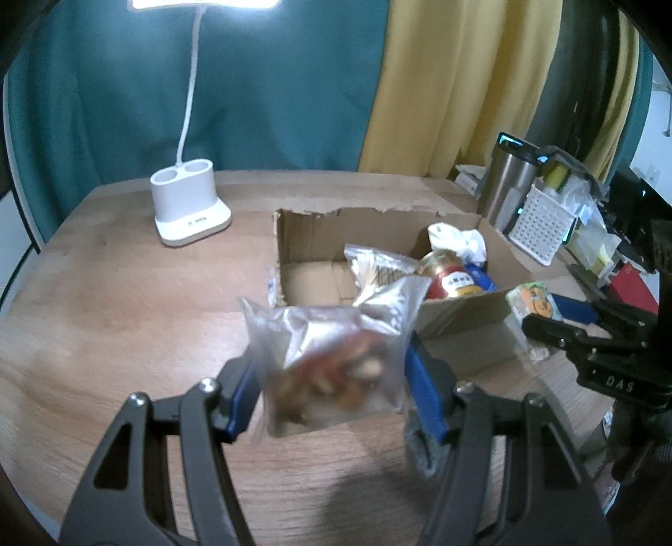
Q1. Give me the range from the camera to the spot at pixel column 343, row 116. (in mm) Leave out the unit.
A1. 415

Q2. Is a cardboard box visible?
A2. yes

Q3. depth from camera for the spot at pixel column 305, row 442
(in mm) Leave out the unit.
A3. 154

